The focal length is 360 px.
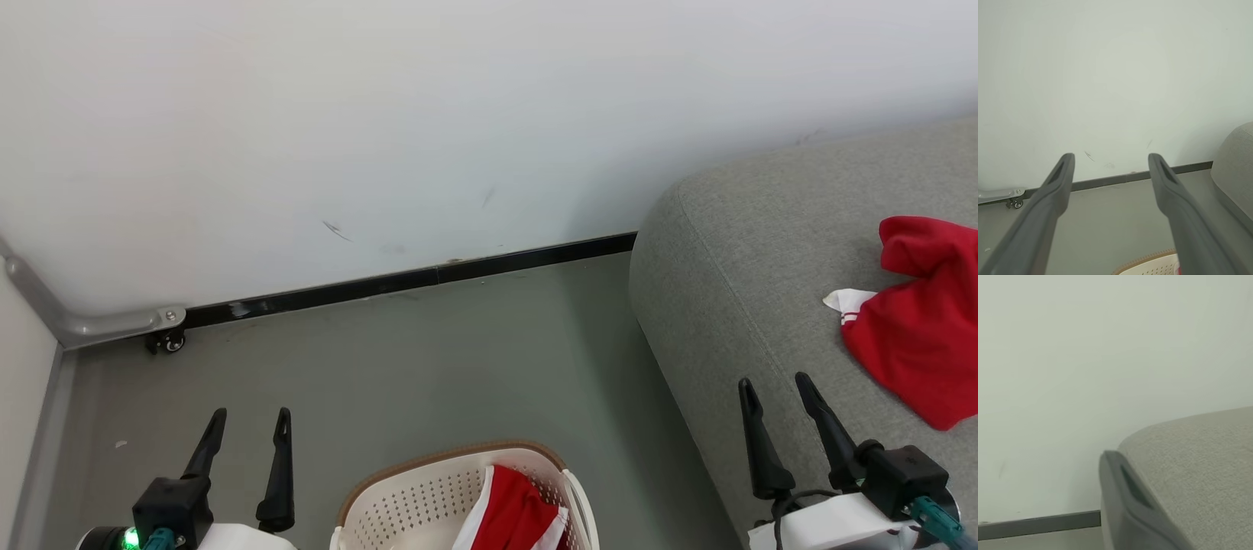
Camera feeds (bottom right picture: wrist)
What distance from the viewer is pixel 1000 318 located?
0.708 metres

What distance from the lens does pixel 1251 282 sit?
78.7 cm

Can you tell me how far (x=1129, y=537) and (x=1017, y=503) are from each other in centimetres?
83.3

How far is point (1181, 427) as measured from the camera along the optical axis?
0.580 m

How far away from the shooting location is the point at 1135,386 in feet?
2.675

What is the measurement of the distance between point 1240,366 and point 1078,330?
336mm

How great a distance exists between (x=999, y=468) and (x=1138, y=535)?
0.787 m

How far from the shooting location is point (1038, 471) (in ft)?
2.763

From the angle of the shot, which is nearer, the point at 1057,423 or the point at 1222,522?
the point at 1222,522

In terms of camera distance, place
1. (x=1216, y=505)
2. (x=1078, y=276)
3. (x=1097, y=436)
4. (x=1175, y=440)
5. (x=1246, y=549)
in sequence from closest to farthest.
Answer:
(x=1246, y=549) → (x=1216, y=505) → (x=1175, y=440) → (x=1078, y=276) → (x=1097, y=436)

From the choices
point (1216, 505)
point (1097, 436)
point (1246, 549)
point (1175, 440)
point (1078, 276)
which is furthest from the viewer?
point (1097, 436)

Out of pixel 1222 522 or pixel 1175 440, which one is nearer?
pixel 1222 522

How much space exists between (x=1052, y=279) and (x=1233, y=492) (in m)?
0.503

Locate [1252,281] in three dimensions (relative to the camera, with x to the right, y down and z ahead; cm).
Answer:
(23.6, -23.0, 78.7)

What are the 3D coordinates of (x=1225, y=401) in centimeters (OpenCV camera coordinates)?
(22.4, -1.6, 86.6)

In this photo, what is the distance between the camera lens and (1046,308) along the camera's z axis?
2.369ft

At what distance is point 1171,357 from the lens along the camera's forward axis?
80.9 centimetres

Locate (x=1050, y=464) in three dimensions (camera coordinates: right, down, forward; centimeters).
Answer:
(-14.5, 11.8, 84.2)

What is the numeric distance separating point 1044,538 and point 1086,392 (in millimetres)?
392

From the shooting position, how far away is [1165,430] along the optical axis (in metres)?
0.584

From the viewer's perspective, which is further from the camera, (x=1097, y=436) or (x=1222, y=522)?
(x=1097, y=436)

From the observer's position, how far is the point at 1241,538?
35.7 centimetres

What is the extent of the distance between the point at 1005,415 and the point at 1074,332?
0.725ft
